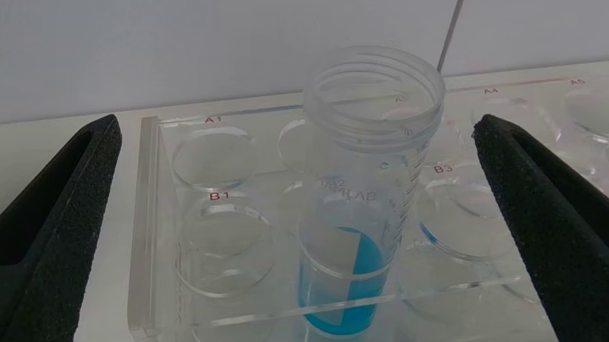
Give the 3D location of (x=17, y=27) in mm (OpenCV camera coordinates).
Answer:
(-151, -75, 218)

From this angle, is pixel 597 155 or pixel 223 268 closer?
pixel 223 268

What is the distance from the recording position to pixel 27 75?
0.241 metres

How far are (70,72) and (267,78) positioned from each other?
118 mm

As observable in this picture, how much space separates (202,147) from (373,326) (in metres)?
0.110

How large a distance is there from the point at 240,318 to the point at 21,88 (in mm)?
187

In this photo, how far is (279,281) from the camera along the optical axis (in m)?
0.184

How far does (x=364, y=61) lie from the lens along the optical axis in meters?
0.282

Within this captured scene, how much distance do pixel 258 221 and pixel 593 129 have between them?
7.98 inches

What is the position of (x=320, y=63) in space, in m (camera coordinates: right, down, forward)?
(0.010, -0.067, 0.278)

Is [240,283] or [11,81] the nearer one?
[240,283]

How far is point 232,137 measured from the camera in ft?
0.555

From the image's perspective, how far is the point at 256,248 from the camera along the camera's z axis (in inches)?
7.26

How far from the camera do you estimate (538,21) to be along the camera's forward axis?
11.69 inches

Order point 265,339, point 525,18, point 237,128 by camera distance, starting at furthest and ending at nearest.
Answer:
point 525,18, point 265,339, point 237,128

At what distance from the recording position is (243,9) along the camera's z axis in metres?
0.241

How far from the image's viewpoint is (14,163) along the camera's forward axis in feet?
0.805
